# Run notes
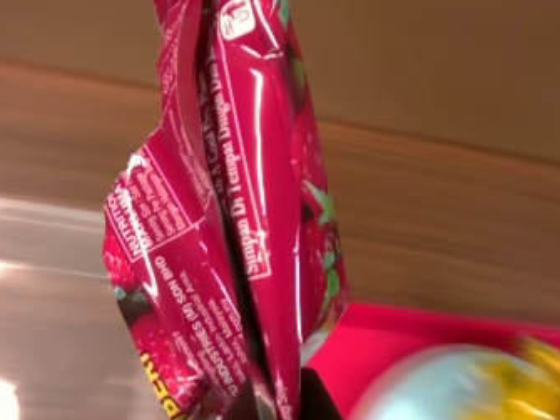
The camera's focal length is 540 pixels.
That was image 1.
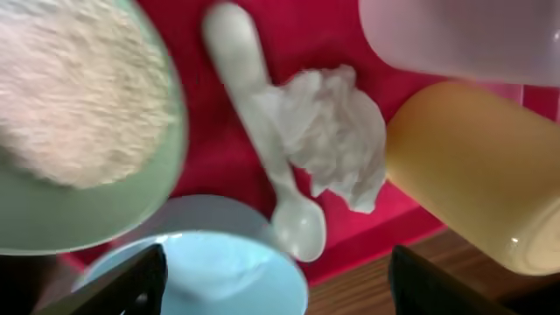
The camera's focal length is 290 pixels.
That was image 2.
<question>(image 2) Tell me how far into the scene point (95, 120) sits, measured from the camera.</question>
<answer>0.122 meters</answer>
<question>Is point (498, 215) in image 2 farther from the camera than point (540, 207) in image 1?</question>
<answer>Nope</answer>
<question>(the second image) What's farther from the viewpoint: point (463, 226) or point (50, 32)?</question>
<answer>Point (463, 226)</answer>
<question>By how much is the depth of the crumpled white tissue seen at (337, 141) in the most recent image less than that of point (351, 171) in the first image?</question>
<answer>0.292 meters</answer>
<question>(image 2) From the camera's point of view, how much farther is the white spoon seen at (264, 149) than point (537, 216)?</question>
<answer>0.051 meters</answer>
